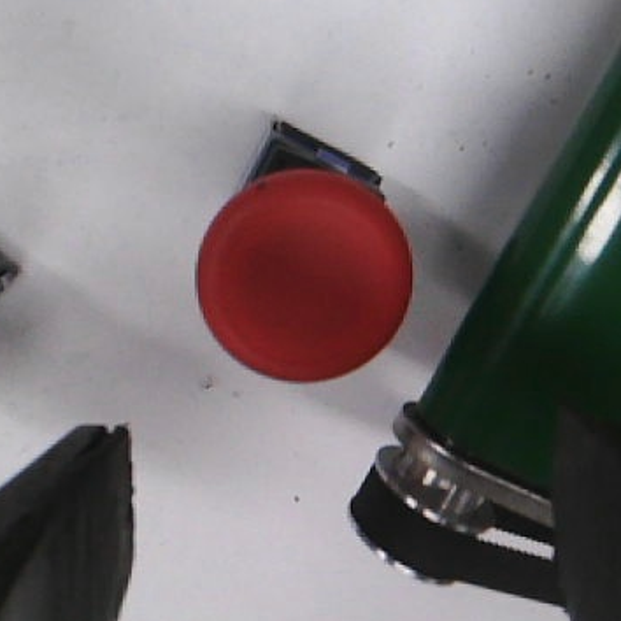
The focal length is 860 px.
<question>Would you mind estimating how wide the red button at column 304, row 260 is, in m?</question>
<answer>Around 0.038 m across.</answer>
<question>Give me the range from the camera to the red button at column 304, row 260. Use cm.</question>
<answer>14.9 cm.</answer>
